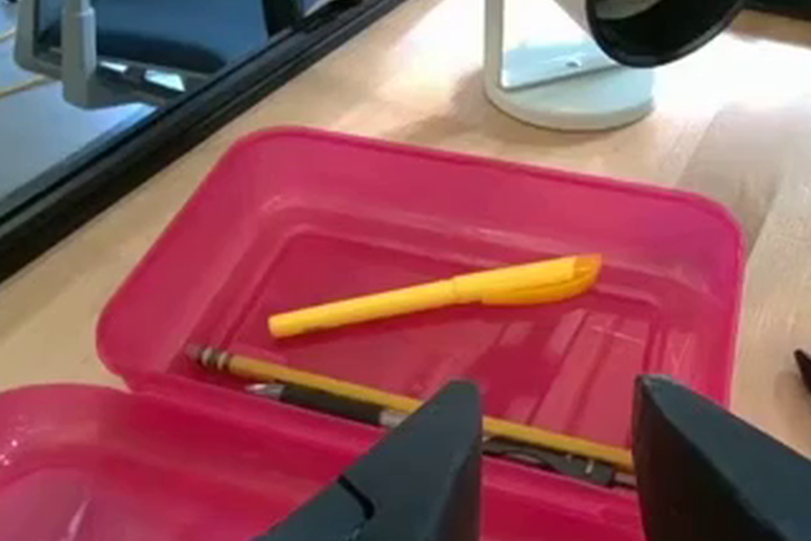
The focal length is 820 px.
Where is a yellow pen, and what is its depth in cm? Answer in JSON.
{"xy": [536, 284], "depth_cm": 33.4}
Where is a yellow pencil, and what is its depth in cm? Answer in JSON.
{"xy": [216, 360], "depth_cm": 31.4}
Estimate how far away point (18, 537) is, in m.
0.261
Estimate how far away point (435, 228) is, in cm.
36.7
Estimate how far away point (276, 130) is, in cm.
36.7
